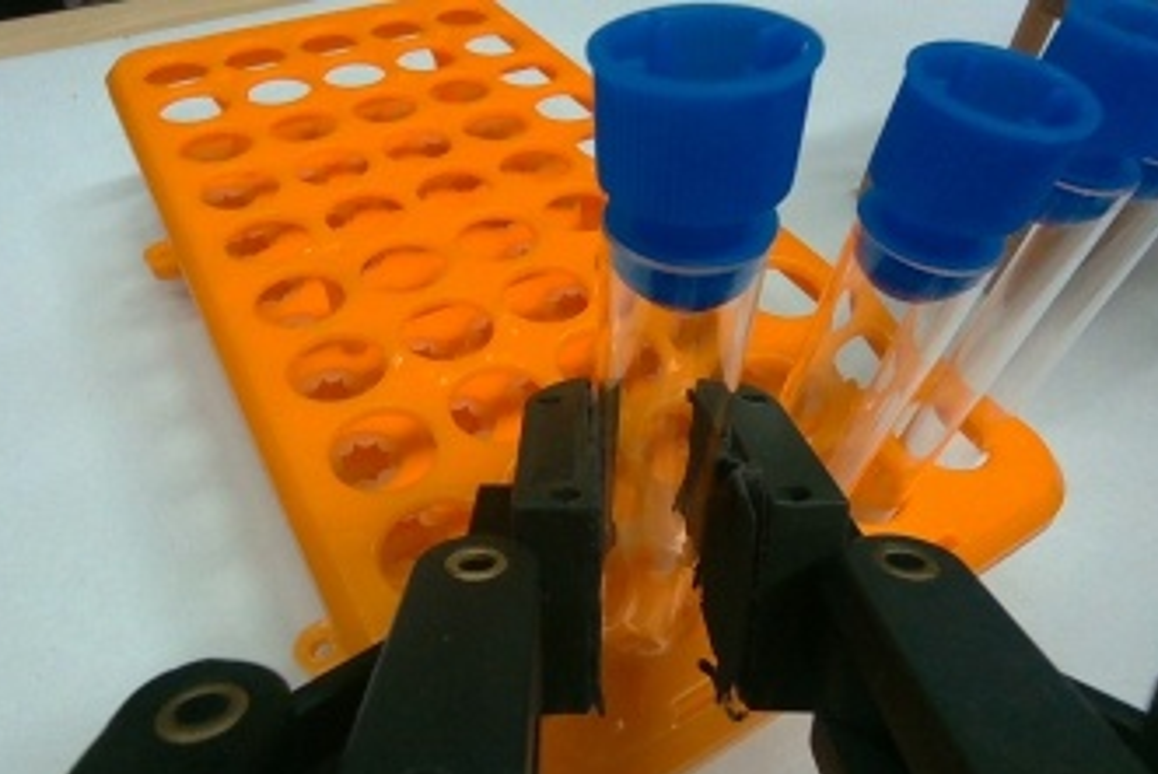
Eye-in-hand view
> Which way, left or right in the camera's view, would the blue cap seen at (991, 113) move if kicked on the side turned away from the blue-capped test tube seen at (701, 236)?
Left
> If this image had been mistakenly mirrored left-to-right, on which side of the blue-capped test tube would the blue cap seen at (991, 113) appear, left or right?
Left
> Discarding the one that sits lower in the picture, which of the blue-capped test tube or the blue cap seen at (991, 113) is kept?
The blue cap
